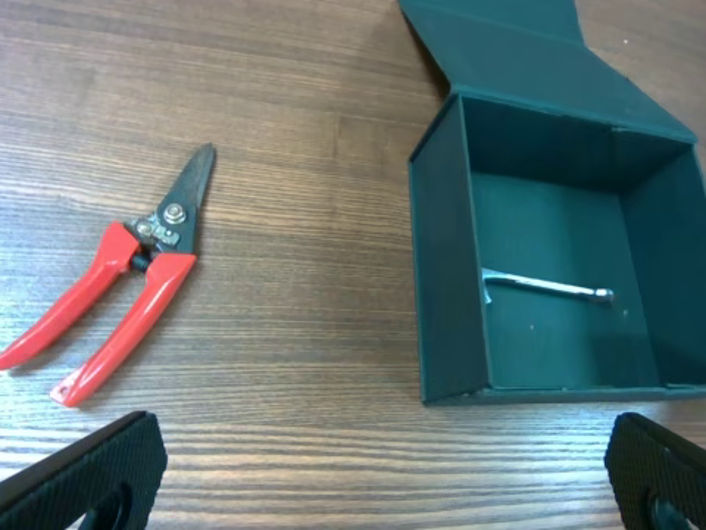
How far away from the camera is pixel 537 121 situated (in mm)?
313

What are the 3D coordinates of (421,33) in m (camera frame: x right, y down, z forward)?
(0.051, -0.173, 0.352)

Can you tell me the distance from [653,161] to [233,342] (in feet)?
1.09

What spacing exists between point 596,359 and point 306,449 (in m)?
0.22

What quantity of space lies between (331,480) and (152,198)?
0.20 meters

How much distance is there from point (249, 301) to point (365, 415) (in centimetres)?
9.8

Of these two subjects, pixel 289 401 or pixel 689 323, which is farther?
pixel 689 323

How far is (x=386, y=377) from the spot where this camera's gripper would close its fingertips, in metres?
0.21

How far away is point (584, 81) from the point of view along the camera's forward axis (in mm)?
362

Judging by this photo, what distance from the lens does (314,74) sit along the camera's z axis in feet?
1.19

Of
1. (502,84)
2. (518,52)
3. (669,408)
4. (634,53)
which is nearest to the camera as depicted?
(502,84)

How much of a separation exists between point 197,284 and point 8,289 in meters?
0.09

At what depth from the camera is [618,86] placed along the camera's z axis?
37.4cm

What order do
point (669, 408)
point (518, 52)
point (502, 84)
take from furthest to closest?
point (518, 52), point (669, 408), point (502, 84)

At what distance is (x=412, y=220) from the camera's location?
1.112 feet

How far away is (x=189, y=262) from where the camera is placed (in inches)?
11.01

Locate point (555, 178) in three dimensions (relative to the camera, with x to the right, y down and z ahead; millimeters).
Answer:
(166, -70, 379)

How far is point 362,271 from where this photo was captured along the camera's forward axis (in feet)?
1.04

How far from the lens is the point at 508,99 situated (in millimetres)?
297

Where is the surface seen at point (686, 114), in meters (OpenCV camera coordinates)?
(0.346, -0.157, 0.467)

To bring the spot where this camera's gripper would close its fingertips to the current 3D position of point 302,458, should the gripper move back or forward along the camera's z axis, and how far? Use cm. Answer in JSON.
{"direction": "forward", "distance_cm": 17.5}

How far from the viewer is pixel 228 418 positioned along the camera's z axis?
0.879ft

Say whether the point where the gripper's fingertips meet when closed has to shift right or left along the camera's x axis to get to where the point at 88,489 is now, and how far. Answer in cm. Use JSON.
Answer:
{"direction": "left", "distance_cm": 4.7}

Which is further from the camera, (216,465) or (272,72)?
(272,72)

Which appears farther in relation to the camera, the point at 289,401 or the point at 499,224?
the point at 499,224

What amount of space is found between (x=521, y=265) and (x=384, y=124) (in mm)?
149

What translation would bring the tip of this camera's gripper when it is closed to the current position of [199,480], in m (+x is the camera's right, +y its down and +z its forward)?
(-0.086, 0.079, 0.159)
